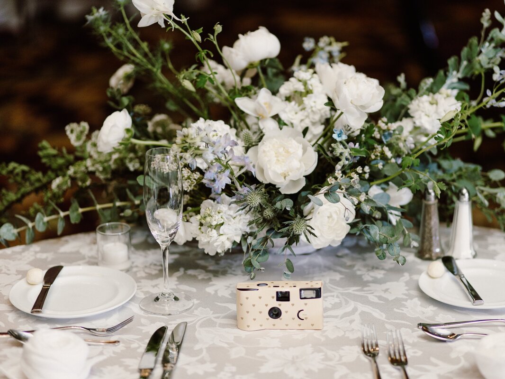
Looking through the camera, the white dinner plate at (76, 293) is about 1.27 m away.
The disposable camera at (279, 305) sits 1.18 m from the camera.
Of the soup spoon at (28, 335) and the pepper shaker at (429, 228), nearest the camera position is the soup spoon.
